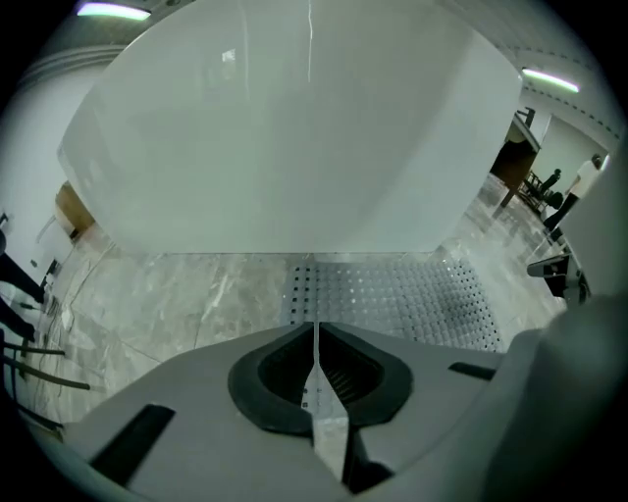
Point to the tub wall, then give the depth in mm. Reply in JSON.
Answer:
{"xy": [295, 128], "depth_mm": 190}

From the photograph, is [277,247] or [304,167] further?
[277,247]

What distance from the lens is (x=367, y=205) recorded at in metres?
0.316

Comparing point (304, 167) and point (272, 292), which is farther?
point (272, 292)

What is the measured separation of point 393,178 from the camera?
0.262 metres

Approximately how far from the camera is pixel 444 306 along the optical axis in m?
0.319

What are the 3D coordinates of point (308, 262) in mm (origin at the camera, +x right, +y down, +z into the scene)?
(-17, 31, 409)

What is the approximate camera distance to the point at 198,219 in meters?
0.316

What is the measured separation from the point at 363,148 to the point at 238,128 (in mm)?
207

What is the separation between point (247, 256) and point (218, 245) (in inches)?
3.82

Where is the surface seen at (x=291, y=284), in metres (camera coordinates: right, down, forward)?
(-0.058, 0.085, 0.366)

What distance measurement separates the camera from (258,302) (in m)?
0.335

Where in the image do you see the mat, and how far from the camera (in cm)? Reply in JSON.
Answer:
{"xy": [392, 299], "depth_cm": 34.0}

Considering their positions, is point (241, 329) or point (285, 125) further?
point (241, 329)

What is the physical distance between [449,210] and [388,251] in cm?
21.8

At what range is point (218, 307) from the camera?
32.0 centimetres

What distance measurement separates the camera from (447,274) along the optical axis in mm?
385

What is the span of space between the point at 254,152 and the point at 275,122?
0.204 ft

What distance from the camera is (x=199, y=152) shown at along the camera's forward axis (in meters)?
0.196
